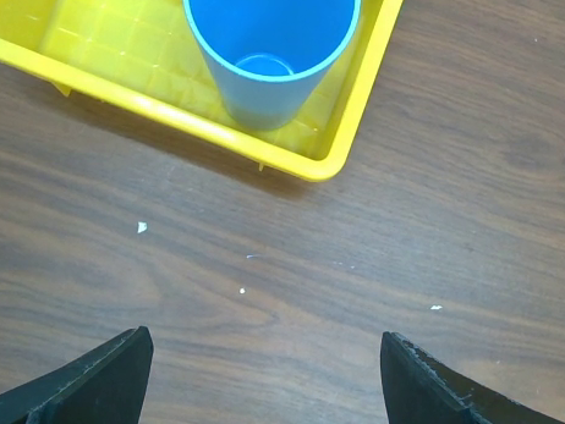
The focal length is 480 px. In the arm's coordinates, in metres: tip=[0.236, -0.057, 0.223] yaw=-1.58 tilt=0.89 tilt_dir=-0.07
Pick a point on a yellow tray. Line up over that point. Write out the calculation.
Yellow tray: pixel (313, 163)
Where the gripper would land: (253, 308)
Offset right in the picture ≈ 0.036 m
Offset up in the picture ≈ 0.094 m
Picture right, in the arm's axes = (cos(yaw), sin(yaw)) = (cos(-1.58), sin(-1.58)) = (-0.009, -1.000)
Picture up, in the arm's axes = (-sin(yaw), cos(yaw)) = (1.000, -0.009)
Move = offset right × picture right + offset up × picture up = 0.036 × (-0.009, -1.000) + 0.094 × (1.000, -0.009) = (0.094, -0.037) m
Goal = tip + move = (0.236, -0.057) + (0.094, -0.037) = (0.330, -0.094) m
Length of the move = √(0.094² + (-0.037)²) = 0.101 m
Lined up before the move (within 0.02 m)? 0.101 ≥ 0.02, so no
